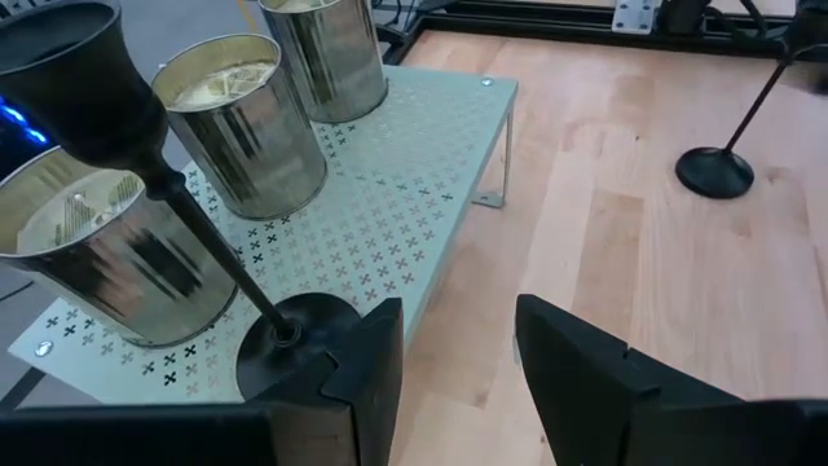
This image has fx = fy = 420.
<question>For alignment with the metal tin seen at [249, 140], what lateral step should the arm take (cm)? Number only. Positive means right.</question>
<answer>-10.3</answer>
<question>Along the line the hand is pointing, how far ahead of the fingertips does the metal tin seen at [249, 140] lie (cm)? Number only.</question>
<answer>13.7</answer>
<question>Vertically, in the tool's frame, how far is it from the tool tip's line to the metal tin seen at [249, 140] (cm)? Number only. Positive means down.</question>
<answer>-2.7</answer>
